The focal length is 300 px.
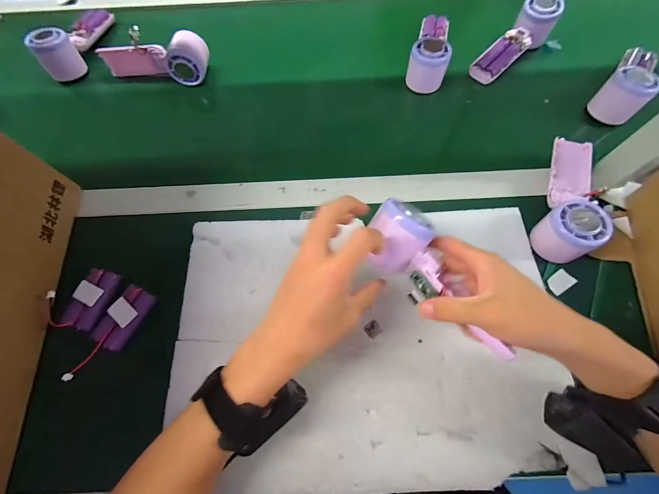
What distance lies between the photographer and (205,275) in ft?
1.15

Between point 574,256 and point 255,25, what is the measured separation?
60.3 cm

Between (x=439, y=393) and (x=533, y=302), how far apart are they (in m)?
0.13

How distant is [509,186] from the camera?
1.257ft

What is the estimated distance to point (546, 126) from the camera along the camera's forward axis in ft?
1.54

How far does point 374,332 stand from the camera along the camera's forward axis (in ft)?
1.08

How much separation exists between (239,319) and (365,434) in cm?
17.2

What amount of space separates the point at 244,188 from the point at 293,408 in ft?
0.91

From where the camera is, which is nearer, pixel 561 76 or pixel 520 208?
pixel 520 208

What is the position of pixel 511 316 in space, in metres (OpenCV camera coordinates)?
(0.138, 0.053, 0.228)

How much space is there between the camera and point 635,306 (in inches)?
13.15

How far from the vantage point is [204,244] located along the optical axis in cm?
36.4

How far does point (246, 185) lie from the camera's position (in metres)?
0.41

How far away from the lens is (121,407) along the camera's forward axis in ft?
1.45

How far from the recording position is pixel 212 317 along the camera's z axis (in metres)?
0.33

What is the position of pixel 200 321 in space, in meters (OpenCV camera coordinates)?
(-0.142, 0.082, 0.330)

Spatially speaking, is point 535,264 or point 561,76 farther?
point 561,76

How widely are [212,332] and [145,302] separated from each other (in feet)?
0.30

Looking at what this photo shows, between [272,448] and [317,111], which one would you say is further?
[317,111]

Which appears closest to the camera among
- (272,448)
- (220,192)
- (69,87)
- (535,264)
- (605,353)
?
(605,353)

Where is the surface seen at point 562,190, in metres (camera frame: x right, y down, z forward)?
(0.280, -0.068, 0.361)

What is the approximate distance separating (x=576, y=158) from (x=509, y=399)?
0.998 feet

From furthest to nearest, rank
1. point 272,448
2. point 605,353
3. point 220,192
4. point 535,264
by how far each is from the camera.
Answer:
point 220,192
point 535,264
point 272,448
point 605,353
